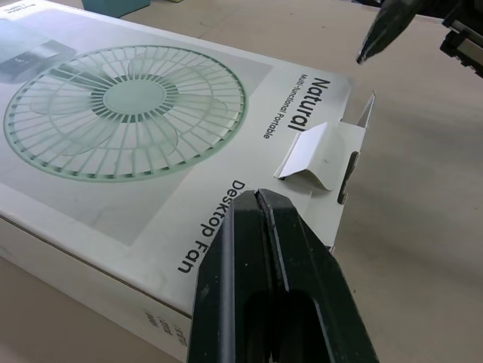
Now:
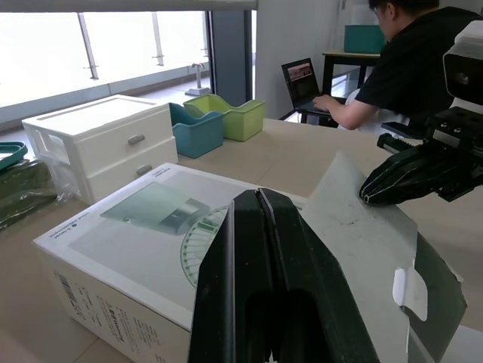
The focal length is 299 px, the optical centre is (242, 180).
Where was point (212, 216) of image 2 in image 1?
[75, 62]
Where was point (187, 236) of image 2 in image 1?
[27, 85]
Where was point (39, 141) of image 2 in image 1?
out of view
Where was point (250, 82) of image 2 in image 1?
out of view
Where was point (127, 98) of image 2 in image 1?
out of view
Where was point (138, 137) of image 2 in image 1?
out of view
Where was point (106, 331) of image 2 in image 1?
out of view
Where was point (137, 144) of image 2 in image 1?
out of view
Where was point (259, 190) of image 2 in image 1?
on the gripper
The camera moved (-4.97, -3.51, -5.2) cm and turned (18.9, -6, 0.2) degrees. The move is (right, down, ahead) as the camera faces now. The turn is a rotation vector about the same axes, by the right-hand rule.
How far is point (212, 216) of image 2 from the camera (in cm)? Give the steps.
In image 1: (75, 62)
Lens distortion: small
Without the rotation = (75, 62) rotated by (-18.9, 6, -0.2) degrees = (123, 170)
Parallax in x = 123 - 212 = -89 px
Pixels from centre = 123 - 242 = -119 px
Depth = (focal length × move right - pixels from centre × move ahead) / parallax = (299 × (-4.97) - (-119) × (-5.2)) / (-89) = (-1486.03 - 618.8) / (-89) = -2104.83 / (-89) = 23.6 cm
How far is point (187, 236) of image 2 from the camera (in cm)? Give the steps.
In image 1: (27, 85)
Lens distortion: small
Without the rotation = (27, 85) rotated by (-18.9, 6, -0.2) degrees = (79, 190)
Parallax in x = 79 - 187 = -108 px
Pixels from centre = 79 - 242 = -163 px
Depth = (focal length × move right - pixels from centre × move ahead) / parallax = (299 × (-4.97) - (-163) × (-5.2)) / (-108) = (-1486.03 - 847.6) / (-108) = -2333.63 / (-108) = 21.6 cm
